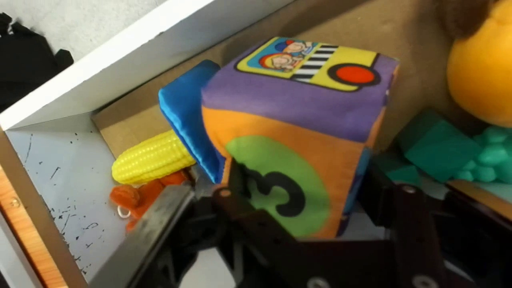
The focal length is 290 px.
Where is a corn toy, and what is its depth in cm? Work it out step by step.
Pixel: (154, 158)
Edges: (142, 141), (157, 178)
Size in the image = sqrt((157 - 142)**2 + (178 - 141)**2) = 40 px
Physical size ~ 3.2 cm
Depth = focal length * physical size / size in the image = 290 * 3.2 / 40 = 23.2 cm
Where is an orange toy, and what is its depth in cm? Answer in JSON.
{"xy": [148, 195], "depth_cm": 23.6}
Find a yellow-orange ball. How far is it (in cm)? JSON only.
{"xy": [484, 68], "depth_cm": 13.3}
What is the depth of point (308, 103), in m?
0.12
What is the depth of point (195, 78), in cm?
18.1
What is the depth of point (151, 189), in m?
0.24
